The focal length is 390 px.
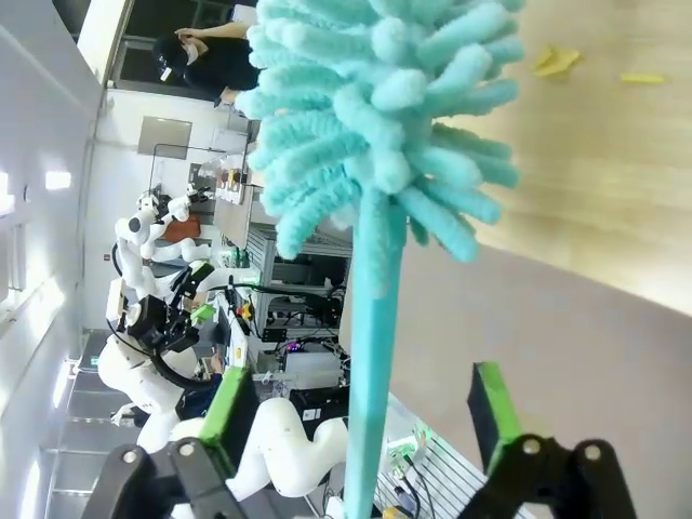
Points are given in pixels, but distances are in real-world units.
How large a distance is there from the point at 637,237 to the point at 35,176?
5225 mm

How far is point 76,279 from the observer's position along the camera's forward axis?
5006 millimetres

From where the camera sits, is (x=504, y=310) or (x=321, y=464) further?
(x=321, y=464)

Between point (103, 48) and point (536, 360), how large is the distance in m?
6.065

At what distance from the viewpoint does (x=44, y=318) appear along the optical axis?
3.970 m

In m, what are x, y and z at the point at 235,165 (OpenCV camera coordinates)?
(-0.688, -0.626, 2.328)

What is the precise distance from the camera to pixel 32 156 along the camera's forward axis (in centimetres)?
339.3

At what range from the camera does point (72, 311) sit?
4.917 meters

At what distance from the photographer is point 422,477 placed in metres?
0.920

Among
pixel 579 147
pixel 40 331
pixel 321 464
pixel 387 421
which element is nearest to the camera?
pixel 579 147

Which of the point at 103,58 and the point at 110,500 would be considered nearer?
the point at 110,500

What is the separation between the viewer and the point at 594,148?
14.8 centimetres

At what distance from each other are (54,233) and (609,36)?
576.0 cm

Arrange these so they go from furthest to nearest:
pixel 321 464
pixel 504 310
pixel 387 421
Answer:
pixel 387 421, pixel 321 464, pixel 504 310

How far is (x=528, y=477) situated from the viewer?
78mm

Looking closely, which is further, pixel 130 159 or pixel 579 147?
pixel 130 159

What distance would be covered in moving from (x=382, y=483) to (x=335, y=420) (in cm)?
34.7

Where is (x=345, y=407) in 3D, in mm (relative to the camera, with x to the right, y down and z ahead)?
(0, 889, 2368)

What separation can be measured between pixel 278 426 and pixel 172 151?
18.002ft

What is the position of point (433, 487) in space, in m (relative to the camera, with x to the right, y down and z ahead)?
(0.225, 0.567, 0.880)

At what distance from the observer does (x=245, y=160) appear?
2.157 m

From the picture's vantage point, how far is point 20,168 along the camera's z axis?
315.2cm

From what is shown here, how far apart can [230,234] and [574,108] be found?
92.99 inches
